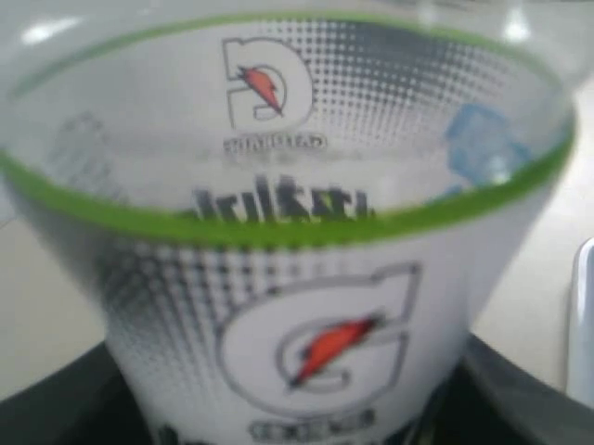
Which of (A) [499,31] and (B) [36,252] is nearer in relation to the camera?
(B) [36,252]

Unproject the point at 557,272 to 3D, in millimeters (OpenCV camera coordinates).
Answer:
(119, 32, 209)

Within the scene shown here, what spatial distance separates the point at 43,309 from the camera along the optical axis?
22.9cm

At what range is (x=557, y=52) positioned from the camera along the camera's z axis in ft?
1.390

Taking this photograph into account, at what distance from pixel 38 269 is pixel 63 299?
37 mm

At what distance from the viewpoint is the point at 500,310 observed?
19.5cm

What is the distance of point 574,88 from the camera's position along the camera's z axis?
1.180ft

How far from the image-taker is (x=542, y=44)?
17.43 inches

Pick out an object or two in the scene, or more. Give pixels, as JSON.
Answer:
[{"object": "white label", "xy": [306, 306]}]

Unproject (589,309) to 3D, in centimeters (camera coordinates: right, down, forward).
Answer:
(12.0, 4.4, 18.7)

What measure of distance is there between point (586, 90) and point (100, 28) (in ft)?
1.210

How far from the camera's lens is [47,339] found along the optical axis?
0.212m

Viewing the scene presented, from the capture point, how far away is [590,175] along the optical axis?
0.267 meters

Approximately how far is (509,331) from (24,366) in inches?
8.07

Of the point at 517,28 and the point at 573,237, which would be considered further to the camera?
the point at 517,28

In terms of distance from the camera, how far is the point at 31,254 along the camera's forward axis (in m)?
0.268

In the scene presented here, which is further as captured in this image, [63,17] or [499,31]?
[499,31]

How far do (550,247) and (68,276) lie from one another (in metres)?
0.247
